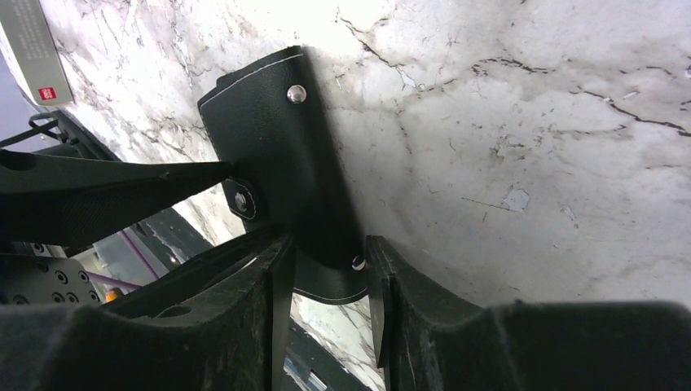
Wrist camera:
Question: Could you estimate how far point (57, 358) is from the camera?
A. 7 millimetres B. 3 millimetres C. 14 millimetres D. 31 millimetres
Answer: D

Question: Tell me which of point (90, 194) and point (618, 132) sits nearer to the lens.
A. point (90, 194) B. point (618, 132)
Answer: B

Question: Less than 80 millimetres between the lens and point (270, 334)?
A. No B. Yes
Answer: A

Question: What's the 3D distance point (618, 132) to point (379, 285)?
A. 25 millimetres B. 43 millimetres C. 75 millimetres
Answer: C

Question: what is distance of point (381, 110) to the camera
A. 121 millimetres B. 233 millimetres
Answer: A

